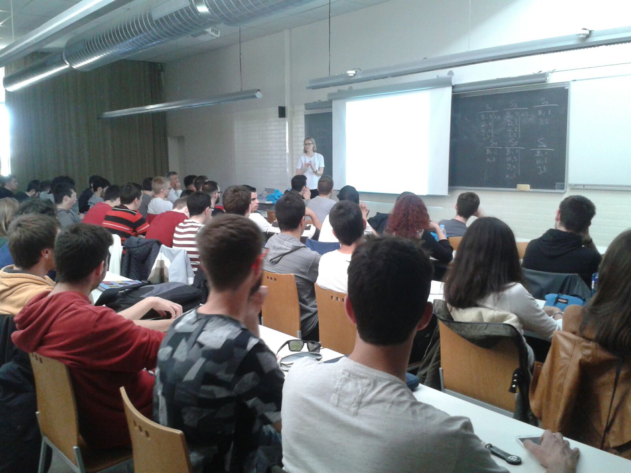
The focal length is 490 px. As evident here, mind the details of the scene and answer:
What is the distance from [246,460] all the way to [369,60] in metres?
6.57

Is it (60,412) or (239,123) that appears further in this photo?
(239,123)

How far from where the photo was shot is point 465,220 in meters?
4.35

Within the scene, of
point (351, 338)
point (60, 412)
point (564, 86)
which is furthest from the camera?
point (564, 86)

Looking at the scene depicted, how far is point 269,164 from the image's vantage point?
9.06 metres

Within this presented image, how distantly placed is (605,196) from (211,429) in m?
4.96

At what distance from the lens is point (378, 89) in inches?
266

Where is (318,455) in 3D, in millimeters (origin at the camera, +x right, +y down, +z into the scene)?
(6, 446, 1007)

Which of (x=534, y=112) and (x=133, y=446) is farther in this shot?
(x=534, y=112)

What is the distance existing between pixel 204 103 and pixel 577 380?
23.0ft

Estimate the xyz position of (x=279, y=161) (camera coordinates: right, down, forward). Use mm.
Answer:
(-637, -1334, 8820)

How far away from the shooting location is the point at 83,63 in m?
6.18

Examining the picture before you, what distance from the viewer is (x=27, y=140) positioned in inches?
384

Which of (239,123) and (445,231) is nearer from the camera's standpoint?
(445,231)

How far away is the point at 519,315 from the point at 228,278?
1312mm

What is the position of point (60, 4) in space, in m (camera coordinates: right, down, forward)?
(-3.54, -3.21, 6.84)

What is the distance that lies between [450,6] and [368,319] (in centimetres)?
597

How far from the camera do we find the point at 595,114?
194 inches

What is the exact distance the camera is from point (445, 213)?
6359 mm

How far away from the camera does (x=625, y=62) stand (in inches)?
185

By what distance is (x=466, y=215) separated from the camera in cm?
428

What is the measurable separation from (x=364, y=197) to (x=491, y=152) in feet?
7.11

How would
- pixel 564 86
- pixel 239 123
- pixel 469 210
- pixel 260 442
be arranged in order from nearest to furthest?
1. pixel 260 442
2. pixel 469 210
3. pixel 564 86
4. pixel 239 123
